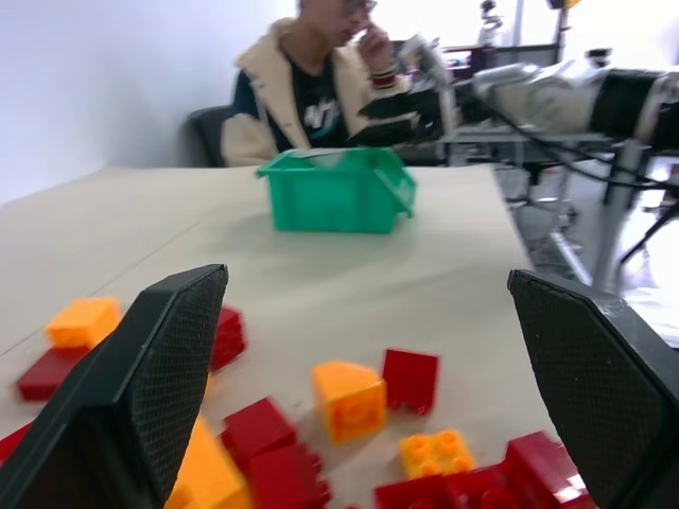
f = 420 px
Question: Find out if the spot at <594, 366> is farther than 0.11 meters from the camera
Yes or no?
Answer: No.

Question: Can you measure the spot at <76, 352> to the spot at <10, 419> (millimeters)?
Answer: 49 millimeters.

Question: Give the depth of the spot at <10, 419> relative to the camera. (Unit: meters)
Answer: 0.25 meters.

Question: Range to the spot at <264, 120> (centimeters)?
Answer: 93 centimeters.

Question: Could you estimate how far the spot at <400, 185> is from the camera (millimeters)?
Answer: 537 millimeters.

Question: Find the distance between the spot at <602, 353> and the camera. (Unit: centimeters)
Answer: 7 centimeters.

